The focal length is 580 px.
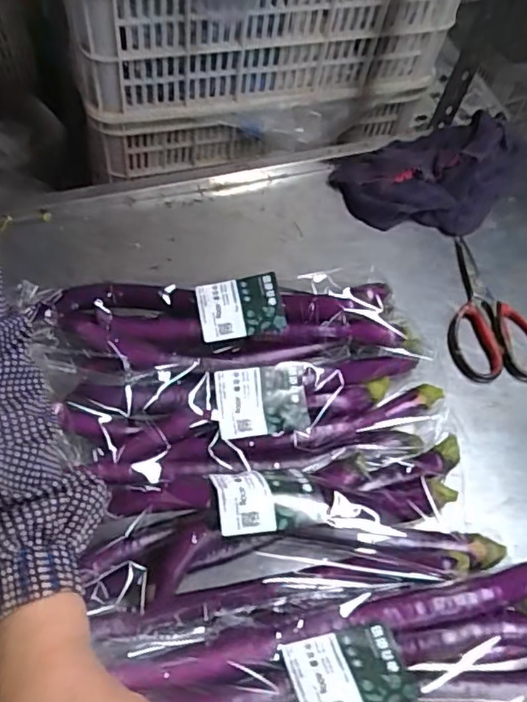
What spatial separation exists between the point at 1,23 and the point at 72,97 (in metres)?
0.255

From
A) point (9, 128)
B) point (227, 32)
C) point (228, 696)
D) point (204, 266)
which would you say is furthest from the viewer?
point (9, 128)

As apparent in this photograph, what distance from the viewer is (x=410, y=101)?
106.2 centimetres

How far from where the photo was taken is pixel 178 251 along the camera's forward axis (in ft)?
2.219

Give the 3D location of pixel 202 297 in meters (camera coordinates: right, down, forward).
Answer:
(-0.061, -0.054, 0.568)

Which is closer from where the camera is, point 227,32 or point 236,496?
point 236,496

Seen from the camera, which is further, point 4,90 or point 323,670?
point 4,90

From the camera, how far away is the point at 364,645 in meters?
0.429

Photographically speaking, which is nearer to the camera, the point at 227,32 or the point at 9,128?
the point at 227,32

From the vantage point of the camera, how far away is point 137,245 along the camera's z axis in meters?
0.667

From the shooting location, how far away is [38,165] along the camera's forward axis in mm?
1319

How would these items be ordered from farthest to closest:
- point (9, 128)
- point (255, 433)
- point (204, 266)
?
point (9, 128)
point (204, 266)
point (255, 433)

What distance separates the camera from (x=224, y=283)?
57.2cm

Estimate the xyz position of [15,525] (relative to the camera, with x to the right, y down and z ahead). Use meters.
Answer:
(-0.120, 0.084, 0.276)

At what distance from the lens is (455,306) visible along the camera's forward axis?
2.193 feet

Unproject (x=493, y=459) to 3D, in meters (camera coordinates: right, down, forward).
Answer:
(0.221, 0.104, 0.582)

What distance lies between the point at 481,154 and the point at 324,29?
1.111 feet

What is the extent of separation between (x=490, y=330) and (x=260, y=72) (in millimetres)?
559

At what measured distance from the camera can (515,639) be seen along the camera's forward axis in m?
0.465

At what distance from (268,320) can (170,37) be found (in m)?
0.508

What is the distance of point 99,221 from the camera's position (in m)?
0.679

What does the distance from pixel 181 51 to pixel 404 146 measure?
357mm

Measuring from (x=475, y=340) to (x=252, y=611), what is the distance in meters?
0.372
